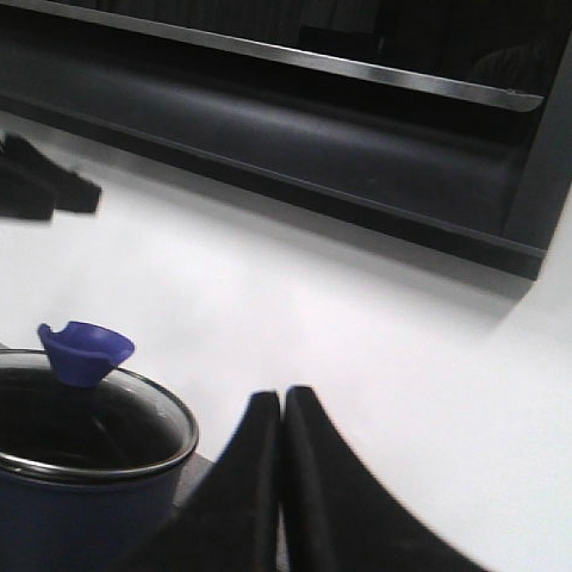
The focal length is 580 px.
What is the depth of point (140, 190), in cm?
68.5
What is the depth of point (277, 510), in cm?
7.7
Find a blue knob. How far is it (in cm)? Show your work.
Position in the image: (85, 350)
Edge pixels: (47, 355), (131, 355)
Size in the image = 131 - 47 = 84 px
Physical size ≈ 5.1 cm
Depth = focal length * physical size / size in the image = 580 * 5.1 / 84 = 35.2 cm
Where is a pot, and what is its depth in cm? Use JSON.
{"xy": [42, 513], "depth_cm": 31.0}
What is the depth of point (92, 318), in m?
0.73
